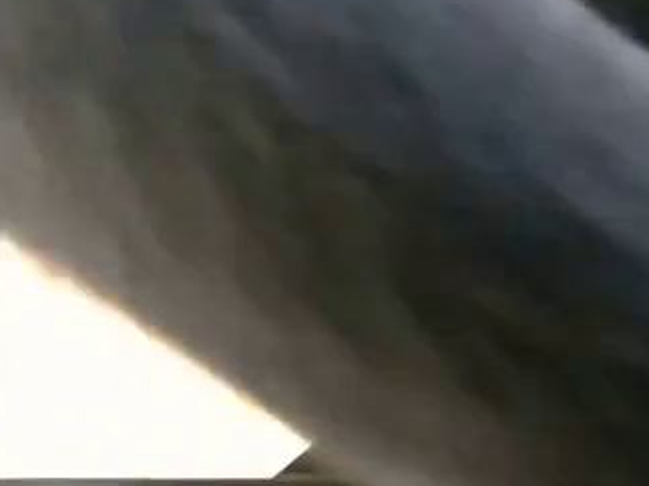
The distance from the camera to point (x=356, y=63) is 6.3cm.
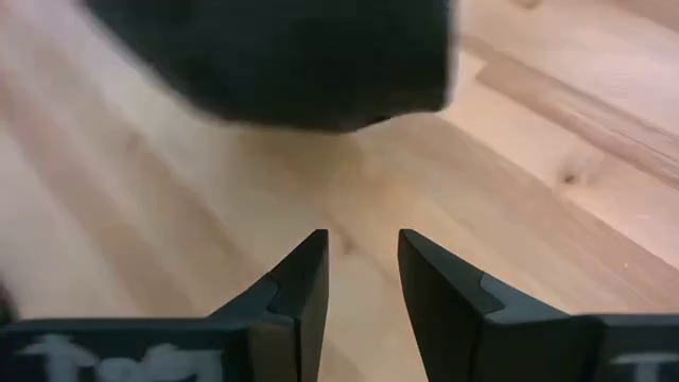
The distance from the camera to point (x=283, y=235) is 20.3cm.
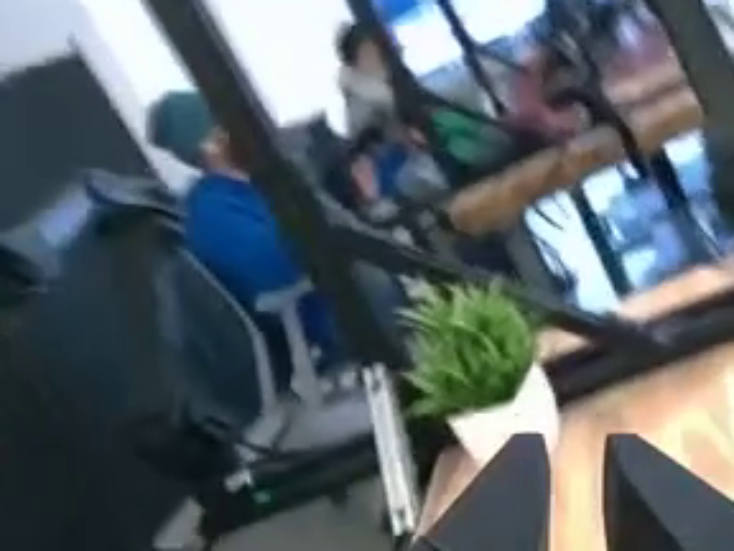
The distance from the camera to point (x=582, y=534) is 53.7cm.
